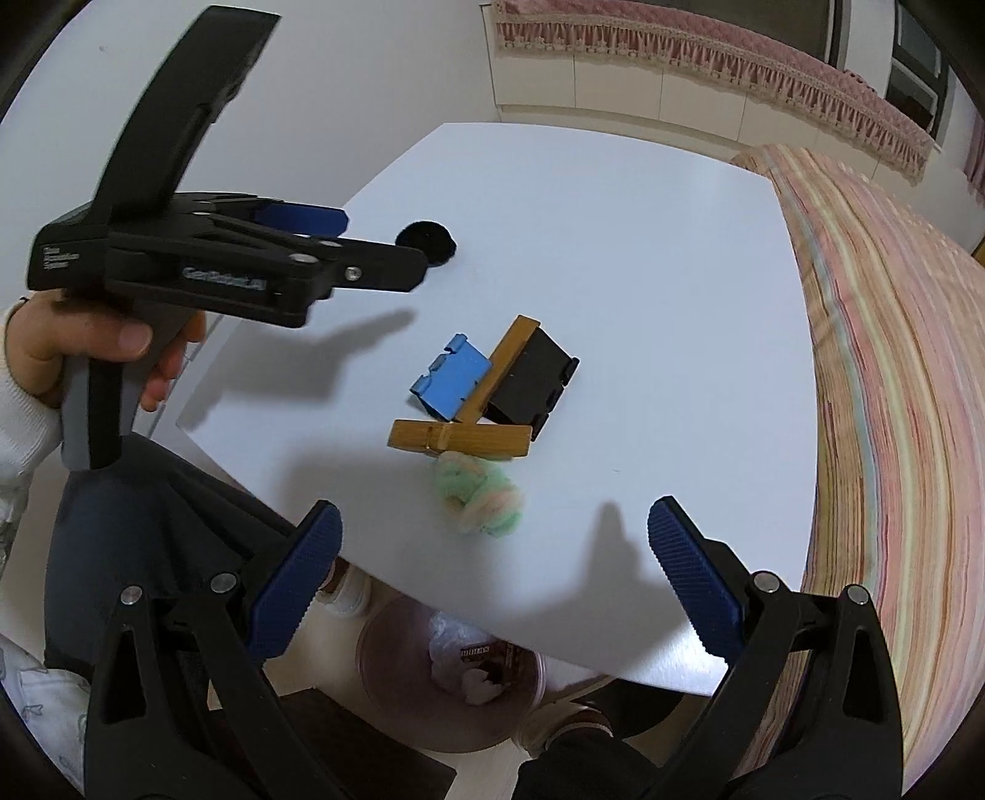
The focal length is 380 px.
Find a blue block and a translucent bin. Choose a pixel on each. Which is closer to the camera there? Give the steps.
Blue block: pixel (453, 377), depth ≈ 15.4 cm
Translucent bin: pixel (453, 677), depth ≈ 46.4 cm
Comparison: 15.4 < 46.4
Closer to the camera: blue block
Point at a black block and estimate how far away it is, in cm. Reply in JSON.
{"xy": [533, 382], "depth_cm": 15.2}
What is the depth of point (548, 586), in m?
0.123
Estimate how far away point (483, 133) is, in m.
0.305
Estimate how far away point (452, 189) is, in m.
0.253
